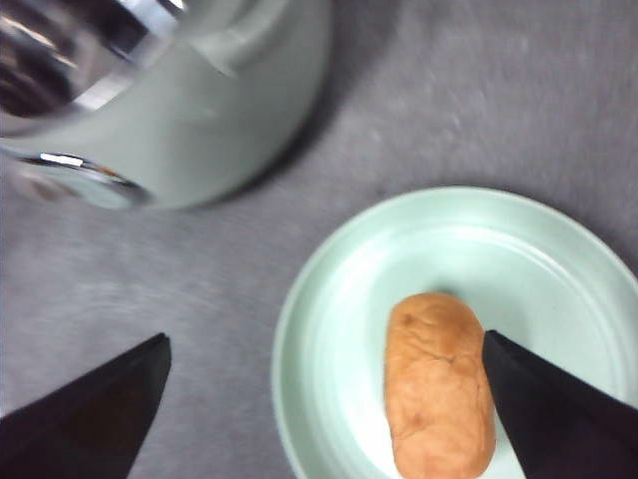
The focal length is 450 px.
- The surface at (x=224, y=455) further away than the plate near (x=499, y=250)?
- yes
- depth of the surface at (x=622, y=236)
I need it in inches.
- 9.4 inches
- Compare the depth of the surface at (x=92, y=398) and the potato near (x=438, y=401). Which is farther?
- the potato near (x=438, y=401)
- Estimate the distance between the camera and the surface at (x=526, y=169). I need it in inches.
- 10.5 inches
